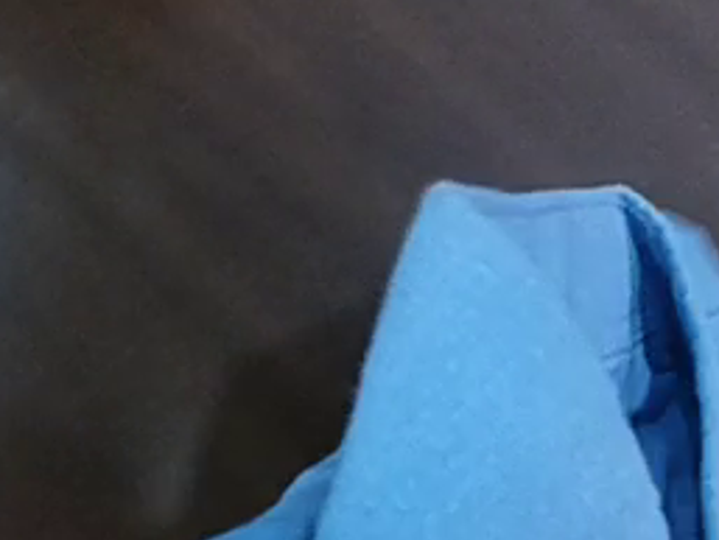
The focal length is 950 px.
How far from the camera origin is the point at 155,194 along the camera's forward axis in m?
0.22

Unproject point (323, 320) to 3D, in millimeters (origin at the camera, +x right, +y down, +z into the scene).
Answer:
(-8, 12, 221)

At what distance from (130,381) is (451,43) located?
12.4 centimetres

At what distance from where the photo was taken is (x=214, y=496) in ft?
0.67

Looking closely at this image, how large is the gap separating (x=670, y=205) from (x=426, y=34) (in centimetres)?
8.0

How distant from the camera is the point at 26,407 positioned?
0.662ft

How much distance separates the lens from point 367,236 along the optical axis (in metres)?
0.23

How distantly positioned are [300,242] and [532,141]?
69 millimetres

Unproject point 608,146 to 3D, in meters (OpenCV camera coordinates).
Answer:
(0.068, -0.035, 0.253)

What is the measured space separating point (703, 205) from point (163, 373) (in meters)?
0.15

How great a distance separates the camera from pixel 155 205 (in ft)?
0.73

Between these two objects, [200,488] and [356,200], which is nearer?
[200,488]

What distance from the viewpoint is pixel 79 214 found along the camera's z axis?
0.22 metres

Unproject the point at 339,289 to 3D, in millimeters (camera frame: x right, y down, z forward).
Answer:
(-5, 5, 225)

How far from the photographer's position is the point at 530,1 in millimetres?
265

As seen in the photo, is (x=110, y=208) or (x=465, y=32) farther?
(x=465, y=32)

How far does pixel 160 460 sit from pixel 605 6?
0.18m

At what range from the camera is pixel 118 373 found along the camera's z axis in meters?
0.21

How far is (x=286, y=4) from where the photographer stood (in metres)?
0.25

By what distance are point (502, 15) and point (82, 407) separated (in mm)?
155

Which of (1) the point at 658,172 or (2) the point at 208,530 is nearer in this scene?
(2) the point at 208,530
